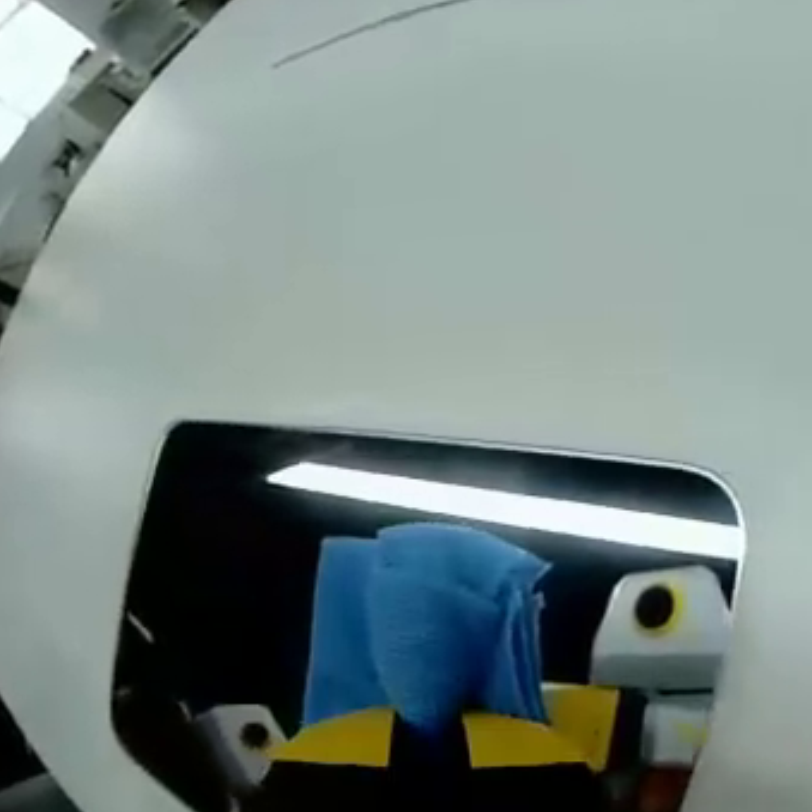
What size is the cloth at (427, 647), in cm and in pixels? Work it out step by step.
Actual size ~ 4.7 cm
Endpoints: (423, 729), (434, 525)
Apparent size = sqrt((434 - 423)**2 + (729 - 525)**2) = 204 px
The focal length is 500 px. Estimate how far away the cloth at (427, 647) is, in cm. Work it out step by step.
Depth = focal length * actual size / apparent size = 500 * 4.7 / 204 = 11.5 cm
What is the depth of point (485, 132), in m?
0.185
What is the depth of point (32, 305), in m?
0.458
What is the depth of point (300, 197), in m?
0.230
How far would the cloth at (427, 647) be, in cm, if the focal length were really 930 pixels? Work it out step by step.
Depth = focal length * actual size / apparent size = 930 * 4.7 / 204 = 21.4 cm
